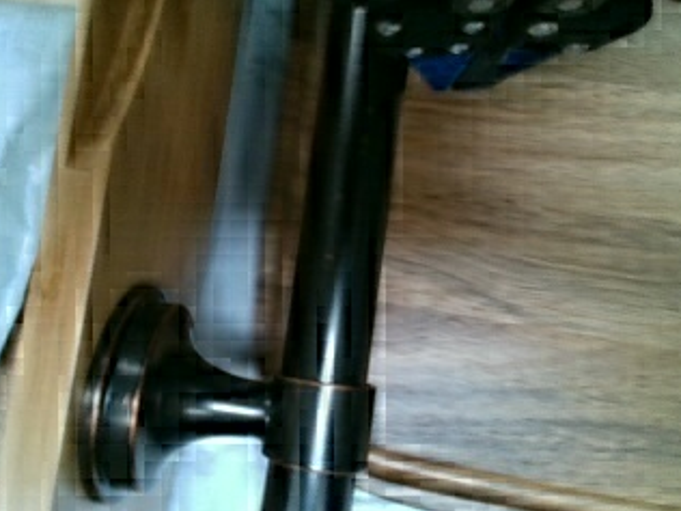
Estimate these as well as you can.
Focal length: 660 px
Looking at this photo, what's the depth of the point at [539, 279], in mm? 225
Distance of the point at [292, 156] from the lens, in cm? 23
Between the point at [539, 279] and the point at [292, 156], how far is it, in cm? 9
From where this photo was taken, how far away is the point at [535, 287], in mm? 225
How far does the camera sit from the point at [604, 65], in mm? 231
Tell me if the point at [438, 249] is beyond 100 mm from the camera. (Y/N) Y
